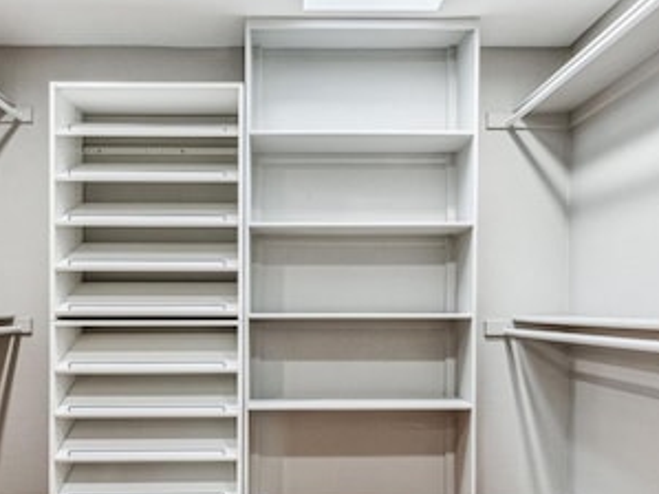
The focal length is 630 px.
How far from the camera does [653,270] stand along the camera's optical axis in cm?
228

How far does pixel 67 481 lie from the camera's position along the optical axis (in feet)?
8.09

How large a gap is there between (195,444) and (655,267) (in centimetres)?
184

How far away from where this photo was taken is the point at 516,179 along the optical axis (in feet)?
9.75

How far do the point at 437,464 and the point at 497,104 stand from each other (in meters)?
1.65

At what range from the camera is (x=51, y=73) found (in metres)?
2.88

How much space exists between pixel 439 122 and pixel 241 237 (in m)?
1.06

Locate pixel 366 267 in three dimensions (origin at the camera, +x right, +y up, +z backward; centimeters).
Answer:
(16, -11, -287)

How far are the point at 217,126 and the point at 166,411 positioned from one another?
3.83 feet

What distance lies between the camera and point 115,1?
8.15ft

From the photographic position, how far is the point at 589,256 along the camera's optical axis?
9.09 ft

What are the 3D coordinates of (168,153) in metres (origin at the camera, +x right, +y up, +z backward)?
(-0.71, 0.40, -2.80)

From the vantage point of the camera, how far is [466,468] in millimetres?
2588

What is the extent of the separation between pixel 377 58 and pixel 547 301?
1329 mm

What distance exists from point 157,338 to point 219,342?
0.26 metres

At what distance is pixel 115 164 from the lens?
110 inches

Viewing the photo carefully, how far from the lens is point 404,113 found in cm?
293

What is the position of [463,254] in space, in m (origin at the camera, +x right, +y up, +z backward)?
(0.56, -0.04, -2.72)
